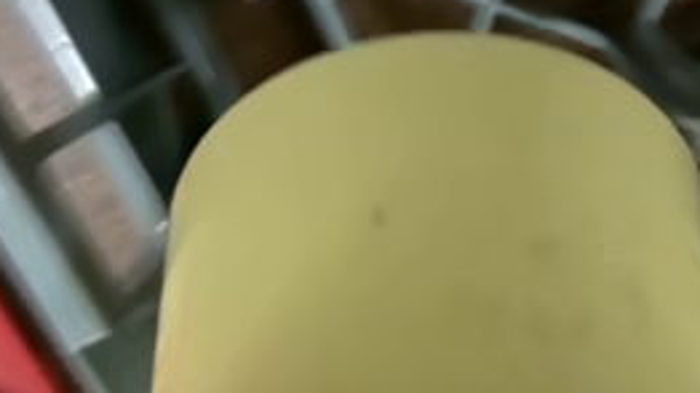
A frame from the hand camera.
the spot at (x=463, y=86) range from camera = 9.3 cm
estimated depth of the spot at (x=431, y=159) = 8.8 cm
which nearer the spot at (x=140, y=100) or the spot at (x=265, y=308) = the spot at (x=265, y=308)
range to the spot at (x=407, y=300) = 8.0 cm
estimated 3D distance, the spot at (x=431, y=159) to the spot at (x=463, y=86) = 1.0 cm
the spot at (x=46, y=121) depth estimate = 15.7 cm
